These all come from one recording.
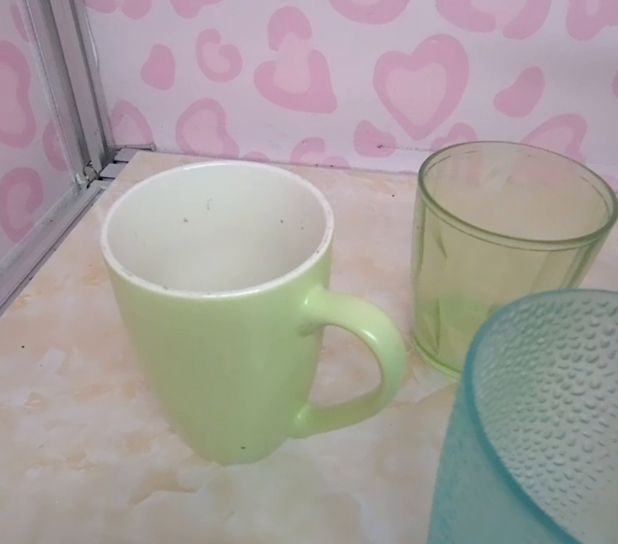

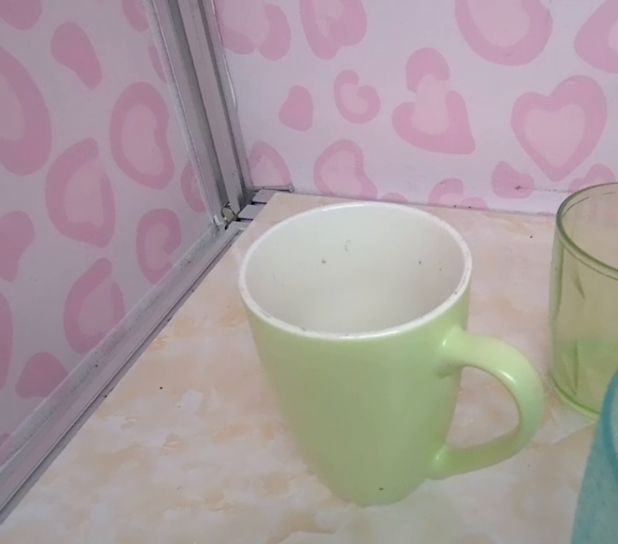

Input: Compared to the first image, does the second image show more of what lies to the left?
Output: yes
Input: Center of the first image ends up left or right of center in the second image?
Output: right
